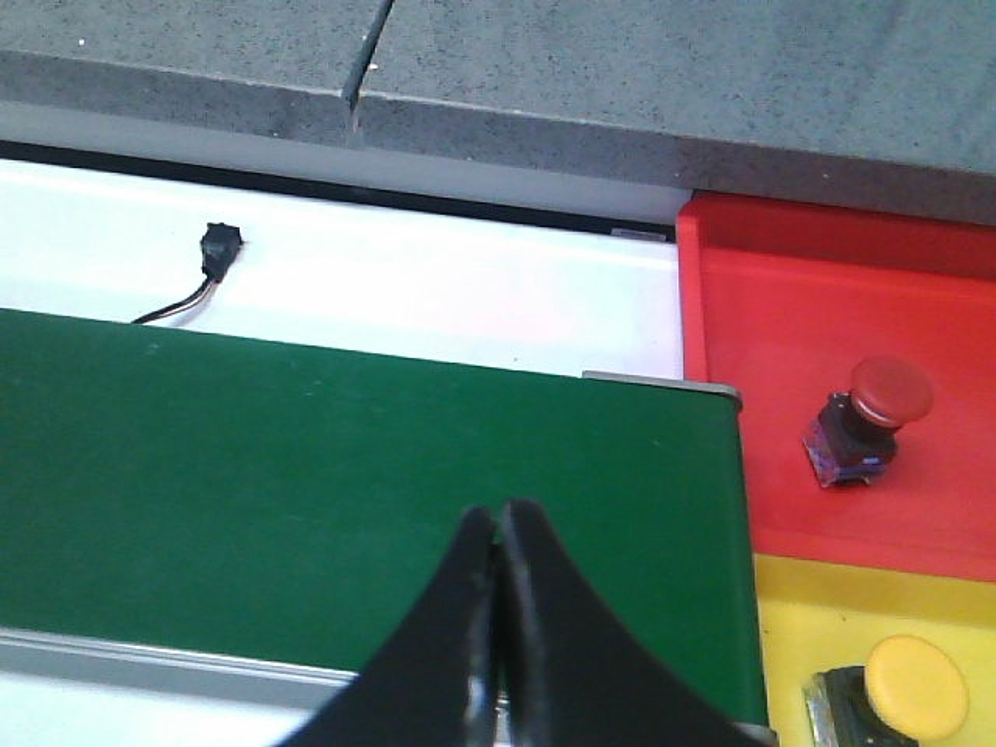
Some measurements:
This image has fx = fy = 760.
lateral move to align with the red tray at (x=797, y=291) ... Right 196 mm
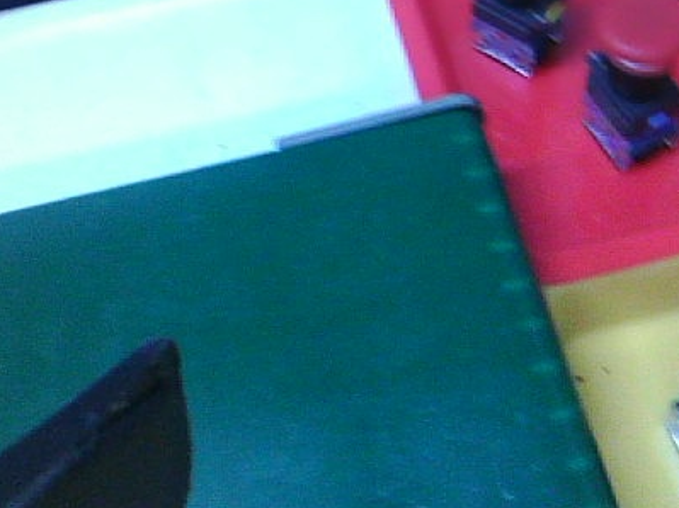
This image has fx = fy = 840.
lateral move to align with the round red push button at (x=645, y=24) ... Right 79 mm
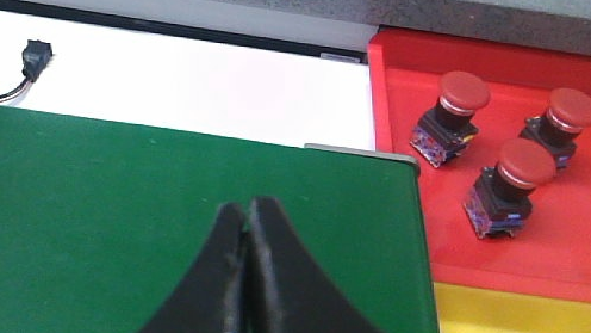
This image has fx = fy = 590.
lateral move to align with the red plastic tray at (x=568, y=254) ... Right 233 mm
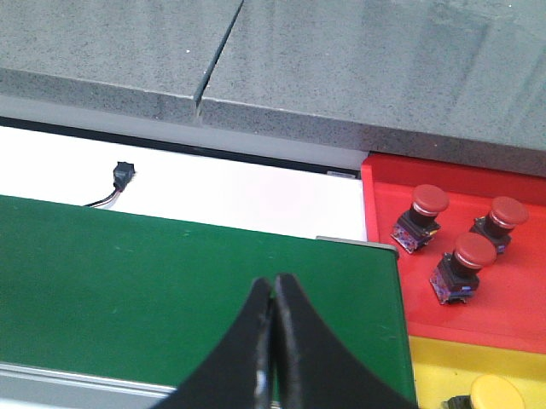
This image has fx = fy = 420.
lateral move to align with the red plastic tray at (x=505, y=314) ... Right 235 mm
